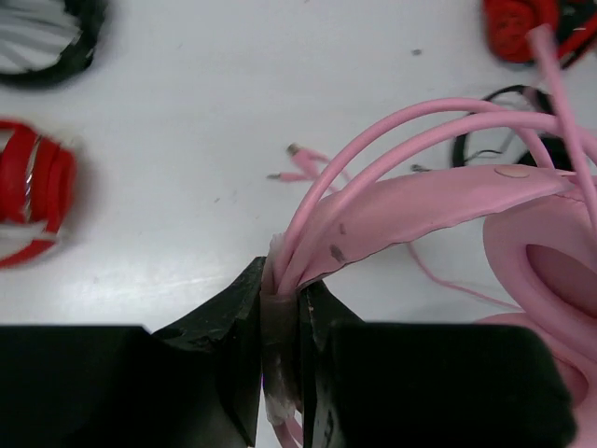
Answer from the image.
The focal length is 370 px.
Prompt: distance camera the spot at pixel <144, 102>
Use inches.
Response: 16.5

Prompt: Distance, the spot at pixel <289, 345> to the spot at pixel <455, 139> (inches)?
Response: 16.6

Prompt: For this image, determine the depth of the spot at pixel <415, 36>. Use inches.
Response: 19.6

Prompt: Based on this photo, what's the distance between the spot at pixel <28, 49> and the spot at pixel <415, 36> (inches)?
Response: 18.6

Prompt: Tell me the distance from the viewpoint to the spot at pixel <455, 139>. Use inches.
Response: 18.0

